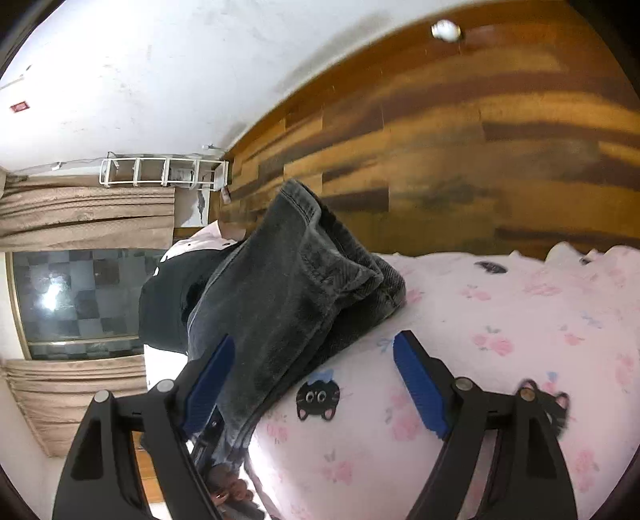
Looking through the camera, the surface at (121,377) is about 1.5 meters away.
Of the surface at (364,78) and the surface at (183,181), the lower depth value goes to the surface at (364,78).
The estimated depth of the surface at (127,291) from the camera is 1.7 meters.
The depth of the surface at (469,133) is 0.4 meters.
